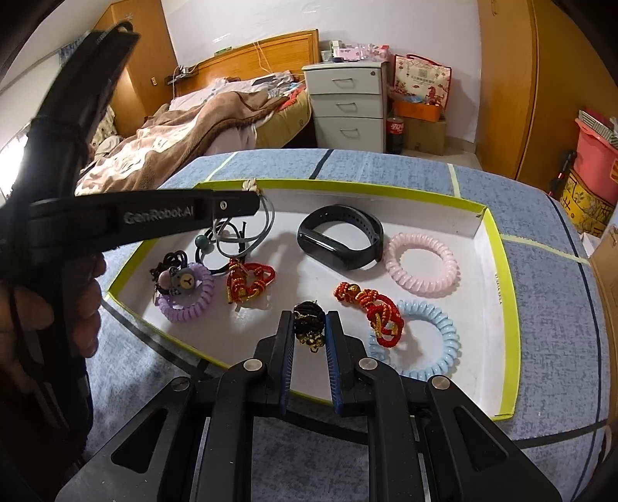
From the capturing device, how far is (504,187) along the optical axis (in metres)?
0.197

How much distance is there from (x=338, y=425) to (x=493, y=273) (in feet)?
0.437

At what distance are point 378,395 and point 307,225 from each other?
14.0cm

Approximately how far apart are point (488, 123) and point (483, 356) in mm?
1422

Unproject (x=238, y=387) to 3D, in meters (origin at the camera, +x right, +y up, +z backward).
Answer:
(-0.021, -0.039, -0.064)

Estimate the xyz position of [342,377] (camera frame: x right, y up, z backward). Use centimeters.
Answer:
(1.2, -3.9, -7.1)

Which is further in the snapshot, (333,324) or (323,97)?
(323,97)

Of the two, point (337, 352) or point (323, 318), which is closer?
point (337, 352)

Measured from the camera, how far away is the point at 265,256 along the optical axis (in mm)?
183

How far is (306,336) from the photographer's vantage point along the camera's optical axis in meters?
0.119

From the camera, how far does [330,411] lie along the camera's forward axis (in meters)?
0.106

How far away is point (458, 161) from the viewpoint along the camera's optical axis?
1163 mm

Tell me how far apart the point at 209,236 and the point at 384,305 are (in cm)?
16.5

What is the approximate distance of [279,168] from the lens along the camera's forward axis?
0.908ft

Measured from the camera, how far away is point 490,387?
0.087 metres

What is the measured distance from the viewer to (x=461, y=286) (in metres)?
0.138

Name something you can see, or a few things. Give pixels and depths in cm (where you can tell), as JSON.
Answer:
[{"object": "black-and-gold charm", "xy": [306, 326], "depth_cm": 11.9}, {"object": "blue counter", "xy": [541, 309]}]

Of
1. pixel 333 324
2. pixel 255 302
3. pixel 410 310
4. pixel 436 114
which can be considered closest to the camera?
pixel 333 324
